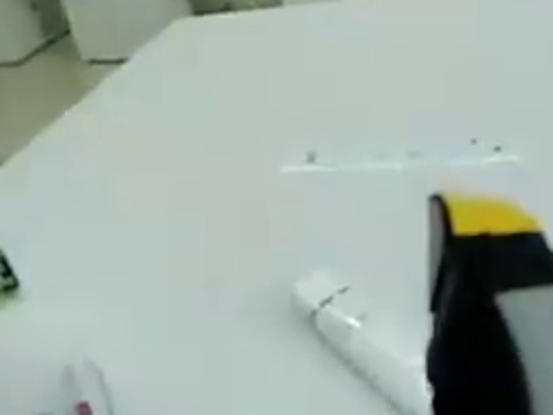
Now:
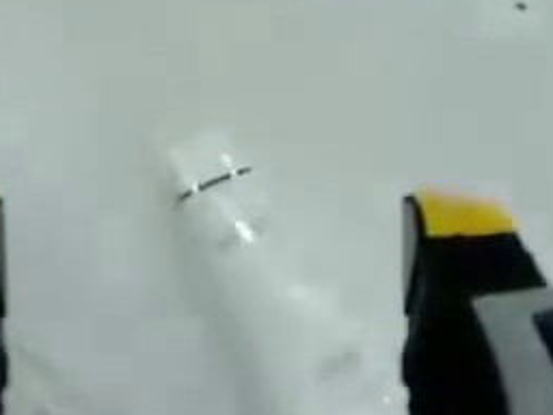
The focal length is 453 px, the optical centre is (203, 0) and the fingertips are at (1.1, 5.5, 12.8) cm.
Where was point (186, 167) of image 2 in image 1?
[309, 294]
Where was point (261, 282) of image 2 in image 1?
[378, 351]
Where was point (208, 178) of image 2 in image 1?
[323, 298]
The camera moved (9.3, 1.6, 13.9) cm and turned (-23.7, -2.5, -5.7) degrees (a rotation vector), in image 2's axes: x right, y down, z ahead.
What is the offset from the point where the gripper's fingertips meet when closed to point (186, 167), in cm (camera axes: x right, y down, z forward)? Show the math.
In image 1: (309, 294)
Lens distortion: too large to triangulate
Depth ≈ 24.8 cm
Right of the camera ≈ -1.0 cm
Down from the camera ≈ 9.6 cm
Offset = (right, down, depth) - fingertips = (-1.0, 9.6, 24.8) - (1.1, 5.5, 12.8) = (-2.1, 4.1, 12.0) cm
Is that point where the fingertips would close? no
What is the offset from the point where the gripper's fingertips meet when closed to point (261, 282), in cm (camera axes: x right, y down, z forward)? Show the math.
In image 1: (378, 351)
Lens distortion: too large to triangulate
Depth ≈ 18.6 cm
Right of the camera ≈ 2.8 cm
Down from the camera ≈ 13.6 cm
Offset = (right, down, depth) - fingertips = (2.8, 13.6, 18.6) - (1.1, 5.5, 12.8) = (1.7, 8.1, 5.8) cm
Is that point where the fingertips would close? no
